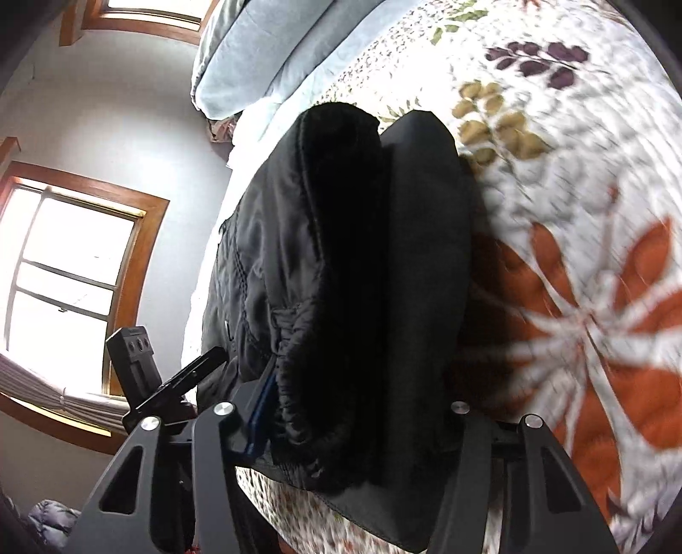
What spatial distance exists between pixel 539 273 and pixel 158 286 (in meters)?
1.768

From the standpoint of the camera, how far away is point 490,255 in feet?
0.366

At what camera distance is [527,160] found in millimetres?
97

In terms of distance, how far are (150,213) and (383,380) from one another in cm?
190.7

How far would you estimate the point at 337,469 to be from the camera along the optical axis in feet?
0.265

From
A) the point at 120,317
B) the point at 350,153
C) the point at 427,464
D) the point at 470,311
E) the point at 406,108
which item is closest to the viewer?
the point at 427,464

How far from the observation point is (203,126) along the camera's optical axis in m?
1.684

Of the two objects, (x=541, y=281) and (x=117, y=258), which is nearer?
(x=541, y=281)

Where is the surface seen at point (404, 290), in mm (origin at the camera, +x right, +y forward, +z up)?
(23, 90, 0)

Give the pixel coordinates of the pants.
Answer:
[333,264]

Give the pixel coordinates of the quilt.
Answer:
(575, 212)

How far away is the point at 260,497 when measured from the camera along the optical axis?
26.9cm

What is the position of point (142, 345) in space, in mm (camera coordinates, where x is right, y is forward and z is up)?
(-246, 252, -68)

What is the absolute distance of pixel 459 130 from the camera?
0.450 feet

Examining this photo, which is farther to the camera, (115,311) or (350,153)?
(115,311)

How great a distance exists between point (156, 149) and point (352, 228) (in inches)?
86.86

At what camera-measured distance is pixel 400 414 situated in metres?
0.080

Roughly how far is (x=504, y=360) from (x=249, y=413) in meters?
0.104

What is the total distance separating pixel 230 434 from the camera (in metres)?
0.068

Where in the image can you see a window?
(72,264)
